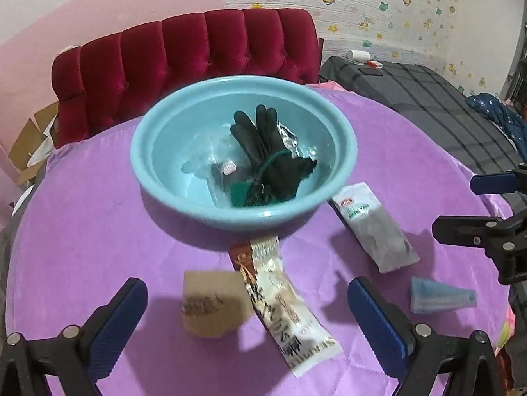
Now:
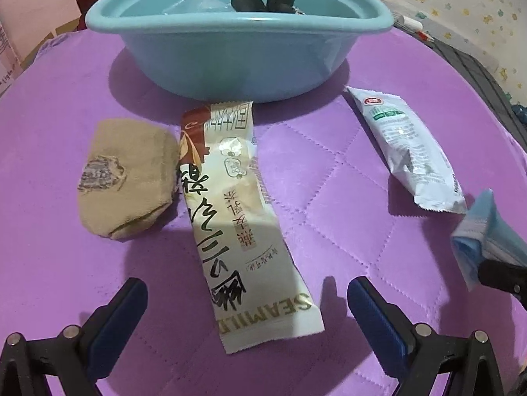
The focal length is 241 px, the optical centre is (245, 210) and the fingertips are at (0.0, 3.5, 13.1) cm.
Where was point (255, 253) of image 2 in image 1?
[302, 325]
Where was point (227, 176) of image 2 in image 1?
[273, 286]
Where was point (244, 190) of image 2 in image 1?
[285, 292]
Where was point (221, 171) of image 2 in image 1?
[268, 283]
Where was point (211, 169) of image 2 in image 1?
[262, 283]
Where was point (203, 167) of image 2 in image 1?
[258, 283]
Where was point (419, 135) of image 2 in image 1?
[380, 222]
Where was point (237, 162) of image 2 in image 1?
[276, 275]
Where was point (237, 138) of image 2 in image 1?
[271, 260]
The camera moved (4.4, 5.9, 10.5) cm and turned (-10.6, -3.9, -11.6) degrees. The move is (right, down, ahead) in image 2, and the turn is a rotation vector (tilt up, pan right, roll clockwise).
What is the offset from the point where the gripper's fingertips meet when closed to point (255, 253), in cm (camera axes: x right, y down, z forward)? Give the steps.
Match in image 1: (302, 325)
Lens distortion: too large to triangulate
Depth by eye ≈ 11.6 cm
Right of the camera = (x - centre x) * depth / focal length = (255 - 245) * 11.6 / 241 = 0.5 cm
Down from the camera = (y - centre y) * depth / focal length = (253 - 210) * 11.6 / 241 = 2.1 cm
Offset = (right, down, depth) - fingertips = (0.5, 2.1, 11.6) - (0.0, 3.5, 13.1) = (0.5, -1.4, -1.5) cm
Between the fingers? maybe
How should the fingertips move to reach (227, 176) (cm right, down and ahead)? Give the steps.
Match in image 1: (273, 286)
Lens distortion: small
With the camera's turn undone = (273, 286) rotated by (10.6, 3.9, 11.6) degrees = (277, 245)
Disparity in y = 245 - 176 = 69 px
Pixels from centre = 245 - 210 = 35 px
Depth = (focal length * move down - pixels from centre * move ahead) / disparity = (241 * 5.9 - 35 * 10.5) / 69 = (1421.9 - 367.5) / 69 = 1054.4 / 69 = 15.3 cm
Right of the camera = (x - centre x) * depth / focal length = (227 - 245) * 15.3 / 241 = -1.1 cm
Down from the camera = (y - centre y) * depth / focal length = (176 - 210) * 15.3 / 241 = -2.2 cm
Offset = (right, down, depth) - fingertips = (-1.1, -2.2, 15.3) - (0.0, 3.5, 13.1) = (-1.1, -5.7, 2.2) cm
Between the fingers? no
